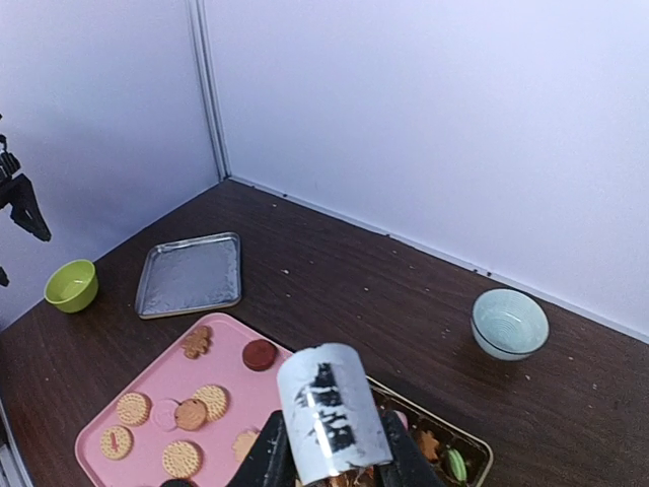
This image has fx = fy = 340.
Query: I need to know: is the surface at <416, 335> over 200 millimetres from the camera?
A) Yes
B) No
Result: A)
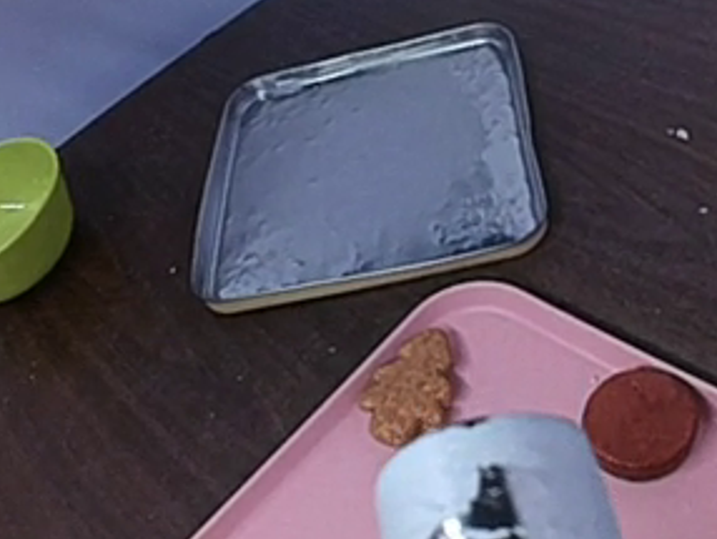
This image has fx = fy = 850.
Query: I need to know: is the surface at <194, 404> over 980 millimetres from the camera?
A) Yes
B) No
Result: B)
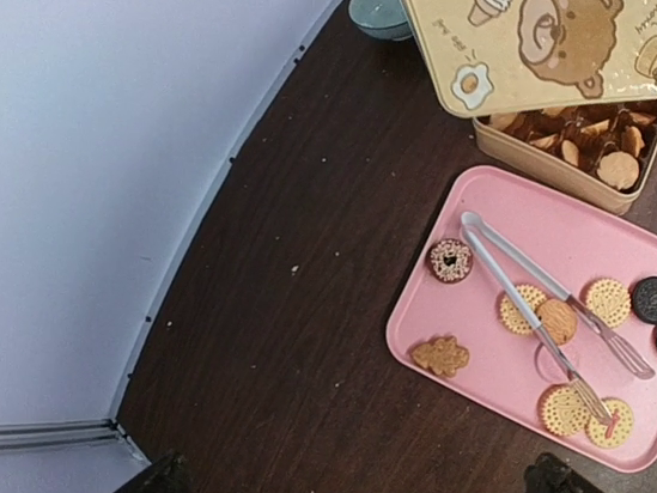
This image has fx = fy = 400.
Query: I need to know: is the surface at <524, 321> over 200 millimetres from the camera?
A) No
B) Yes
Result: B)
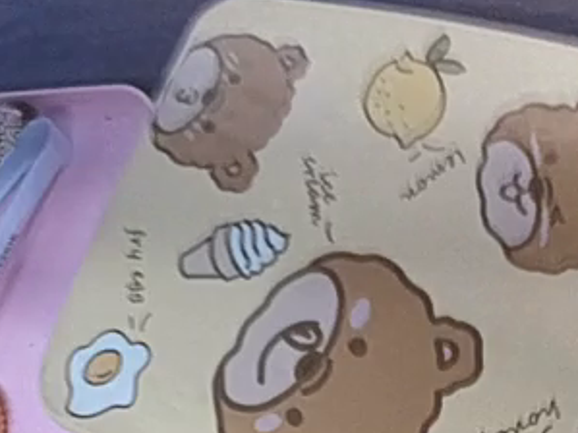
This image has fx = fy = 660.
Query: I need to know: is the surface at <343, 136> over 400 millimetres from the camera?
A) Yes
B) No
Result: B)
